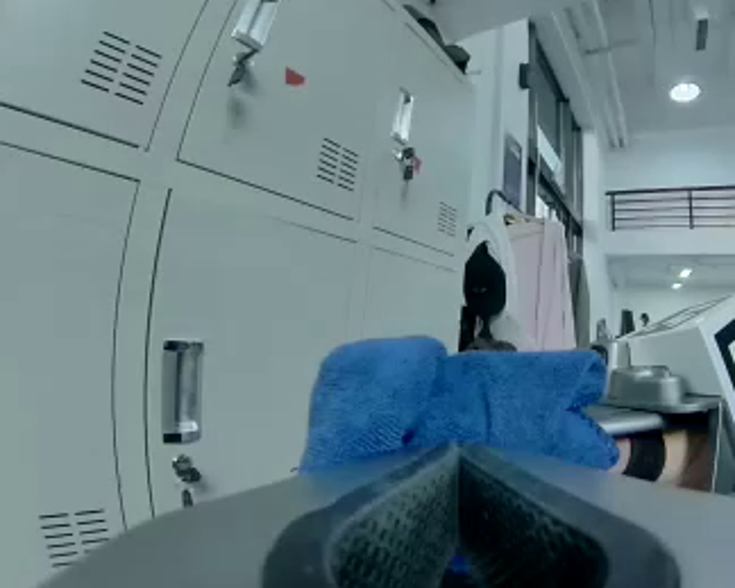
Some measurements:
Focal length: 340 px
<question>Estimate the distance from the camera to the spot at 507,30. Report lengths in millimeters.</question>
<answer>1828 mm</answer>
<question>The spot at 509,296 is how far from the camera, in millimeters?</question>
<answer>1174 mm</answer>
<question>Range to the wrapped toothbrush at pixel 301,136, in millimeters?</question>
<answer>I don't see any wrapped toothbrush in this image.</answer>
